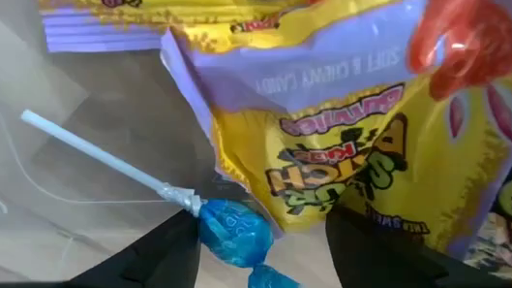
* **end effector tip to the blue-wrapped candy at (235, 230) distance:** 1.8 centimeters
